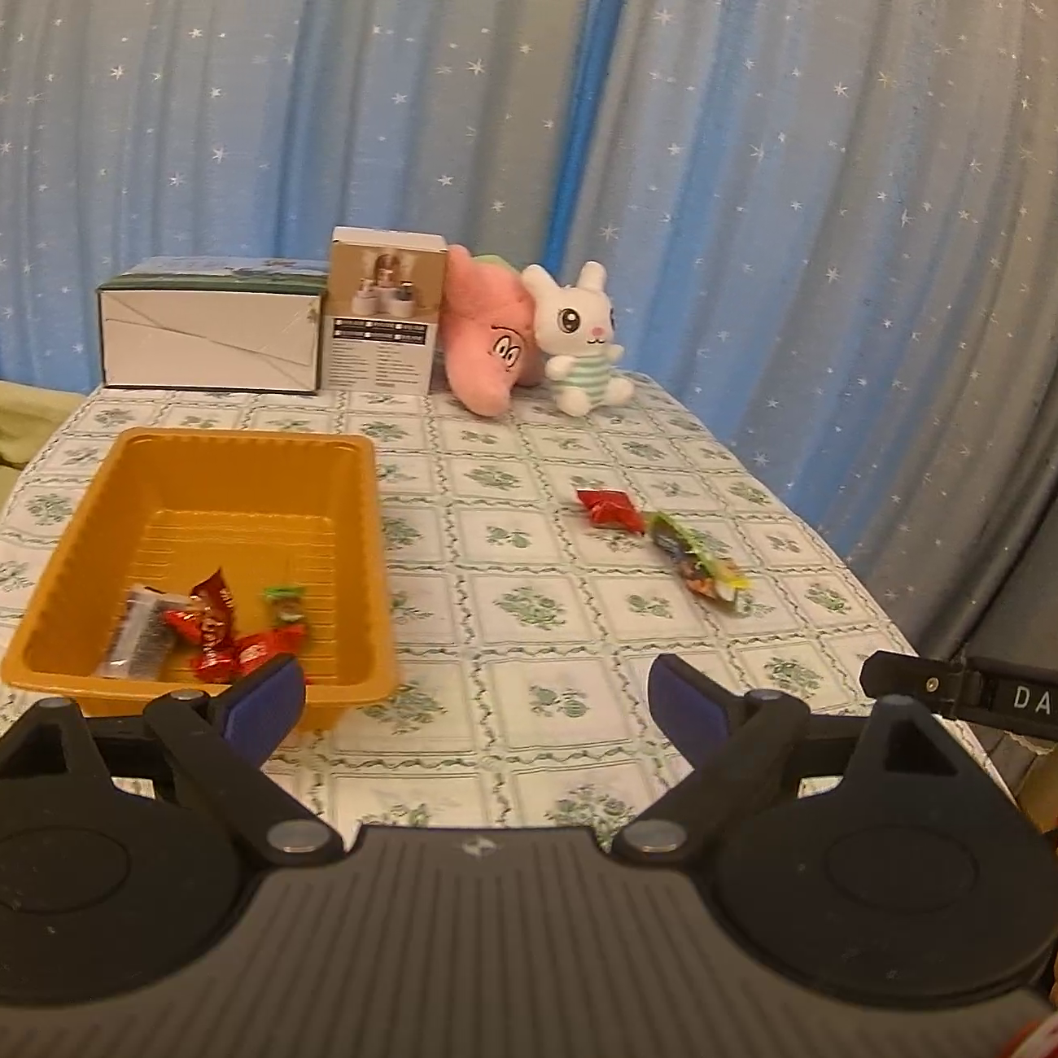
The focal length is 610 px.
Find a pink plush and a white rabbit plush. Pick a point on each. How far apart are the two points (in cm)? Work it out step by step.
Pink plush: pixel (486, 317), depth ≈ 70.9 cm
White rabbit plush: pixel (572, 317), depth ≈ 68.9 cm
Gap in the image plane ≈ 10.2 cm
Depth gap = 70.9 − 68.9 = 2.0 cm
Total distance = √(gap in the image plane² + depth gap²) = √(10.2² + 2.0²) = 10.4 cm
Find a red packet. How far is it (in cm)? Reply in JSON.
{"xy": [613, 509], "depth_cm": 53.8}
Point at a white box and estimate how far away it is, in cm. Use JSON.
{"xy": [178, 321], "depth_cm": 60.3}
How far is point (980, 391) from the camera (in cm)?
88.6
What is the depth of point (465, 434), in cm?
65.8
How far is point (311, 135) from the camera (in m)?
0.84
